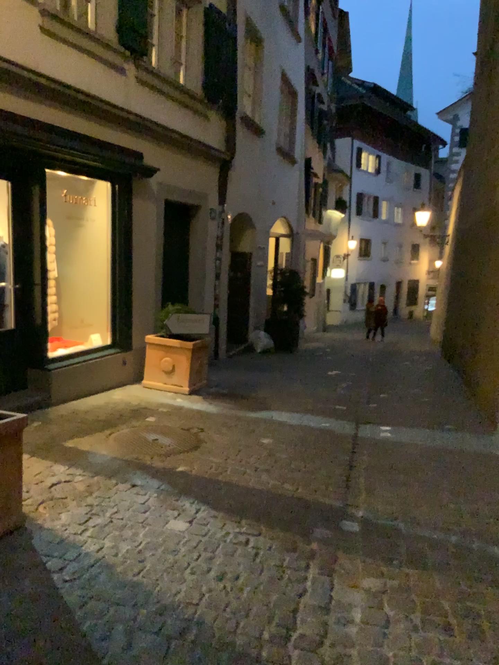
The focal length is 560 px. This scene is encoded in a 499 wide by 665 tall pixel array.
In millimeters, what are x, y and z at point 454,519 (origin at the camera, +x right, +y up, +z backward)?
(1149, -1082, -3092)

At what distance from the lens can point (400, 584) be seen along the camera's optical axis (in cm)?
242

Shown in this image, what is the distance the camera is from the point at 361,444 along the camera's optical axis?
14.5ft

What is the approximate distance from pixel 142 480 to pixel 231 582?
1161 millimetres

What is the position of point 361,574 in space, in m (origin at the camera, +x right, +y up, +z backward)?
(0.51, -1.12, -2.49)

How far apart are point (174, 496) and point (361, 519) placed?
1.06m

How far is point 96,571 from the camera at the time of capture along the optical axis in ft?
7.68

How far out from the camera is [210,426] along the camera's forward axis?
4.63 metres

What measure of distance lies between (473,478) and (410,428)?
1.14m

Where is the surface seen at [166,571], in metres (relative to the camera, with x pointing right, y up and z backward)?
(-0.35, -1.06, -2.40)

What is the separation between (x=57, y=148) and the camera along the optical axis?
15.2 feet

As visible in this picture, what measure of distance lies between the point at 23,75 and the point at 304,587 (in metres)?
4.12

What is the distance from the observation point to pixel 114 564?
241 cm

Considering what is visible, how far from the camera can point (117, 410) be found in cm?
484

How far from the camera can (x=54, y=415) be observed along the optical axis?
455cm

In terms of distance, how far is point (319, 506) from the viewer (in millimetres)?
3184

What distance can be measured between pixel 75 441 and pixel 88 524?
1309 millimetres

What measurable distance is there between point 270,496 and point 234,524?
1.44 feet
